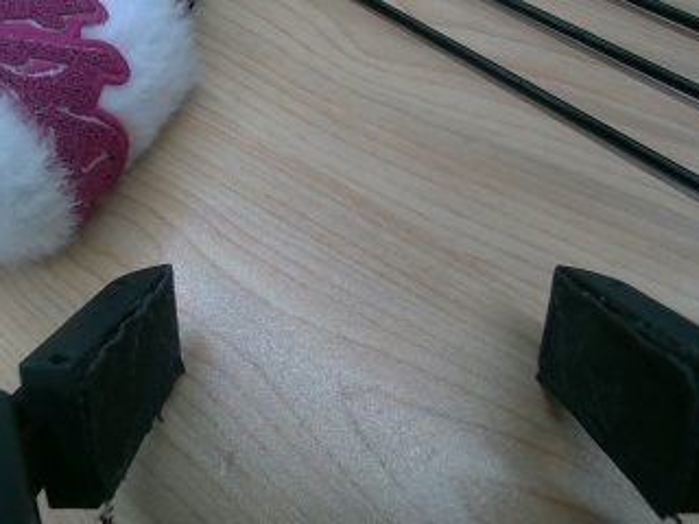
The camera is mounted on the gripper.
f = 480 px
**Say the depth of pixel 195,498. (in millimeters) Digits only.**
88

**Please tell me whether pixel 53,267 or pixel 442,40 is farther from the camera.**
pixel 442,40

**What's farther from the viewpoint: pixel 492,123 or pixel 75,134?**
pixel 492,123

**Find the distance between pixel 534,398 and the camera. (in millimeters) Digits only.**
101

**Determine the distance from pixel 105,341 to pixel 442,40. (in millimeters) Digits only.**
138

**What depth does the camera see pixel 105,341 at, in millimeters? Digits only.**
62

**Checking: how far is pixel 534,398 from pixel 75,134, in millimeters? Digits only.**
117

